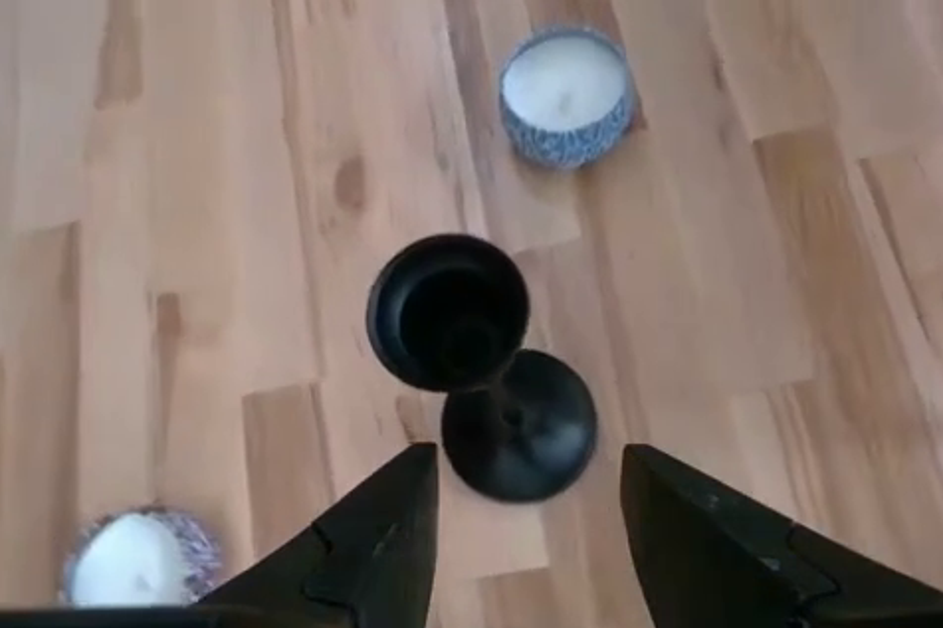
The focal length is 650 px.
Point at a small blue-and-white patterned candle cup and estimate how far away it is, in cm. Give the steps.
Position in the image: (567, 88)
Opposite edges: (500, 99), (634, 99)
Size in the image = 634 - 500 = 134 px
True size ≈ 6.2 cm
Depth = focal length × true size / size in the image = 650 × 6.2 / 134 = 30.1 cm
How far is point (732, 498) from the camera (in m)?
0.083
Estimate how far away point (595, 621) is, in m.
0.272
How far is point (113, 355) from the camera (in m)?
0.336
